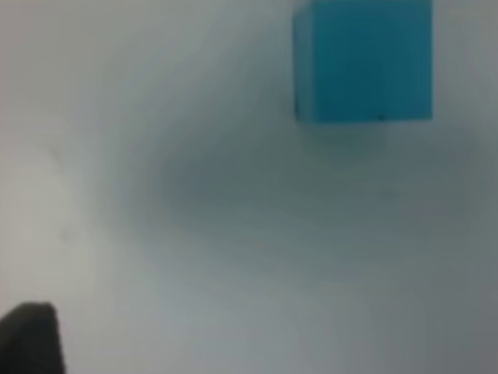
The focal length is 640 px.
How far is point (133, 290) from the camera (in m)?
0.221
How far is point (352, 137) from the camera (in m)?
0.224
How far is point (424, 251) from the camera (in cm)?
22.8
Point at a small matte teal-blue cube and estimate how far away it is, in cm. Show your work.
Location: (363, 50)
Opposite edges: (295, 60), (432, 60)
Span in the image = 432 - 295 = 137 px
True span ≈ 4.4 cm
Distance = focal length · true span / span in the image = 640 · 4.4 / 137 = 20.6 cm
